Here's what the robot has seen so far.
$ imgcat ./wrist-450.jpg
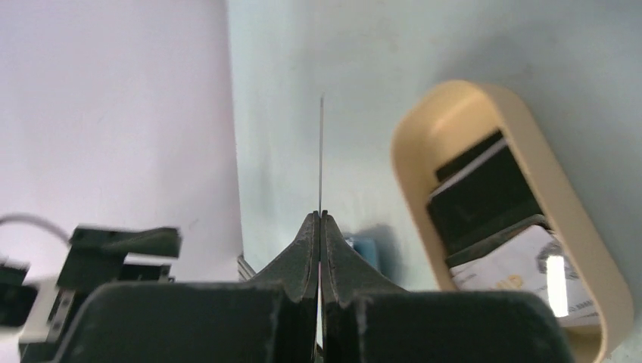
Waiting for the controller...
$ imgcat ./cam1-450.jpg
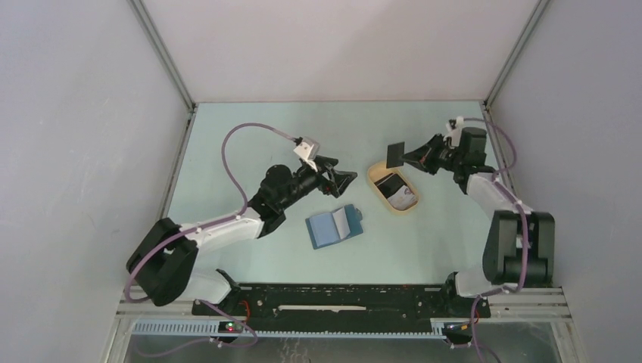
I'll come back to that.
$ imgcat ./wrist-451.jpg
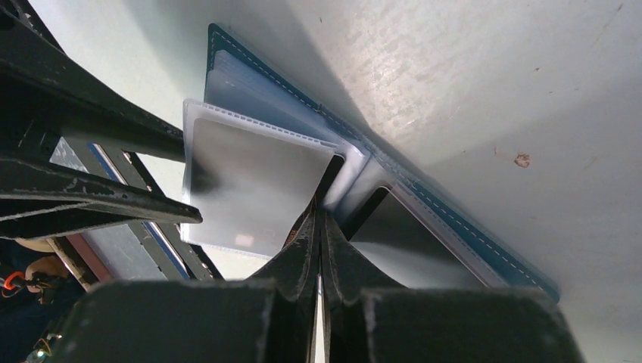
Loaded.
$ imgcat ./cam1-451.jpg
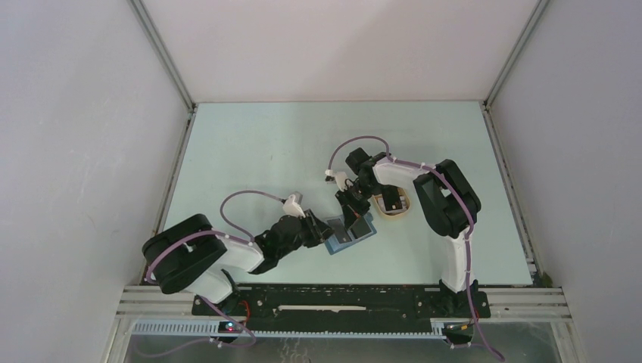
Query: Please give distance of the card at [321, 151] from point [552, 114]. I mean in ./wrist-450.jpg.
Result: approx. 11.6 inches
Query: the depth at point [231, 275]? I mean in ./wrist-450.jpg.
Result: approx. 37.8 inches
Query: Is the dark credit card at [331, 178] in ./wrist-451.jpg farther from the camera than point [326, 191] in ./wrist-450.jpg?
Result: no
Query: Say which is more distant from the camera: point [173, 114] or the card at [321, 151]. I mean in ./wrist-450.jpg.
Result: point [173, 114]
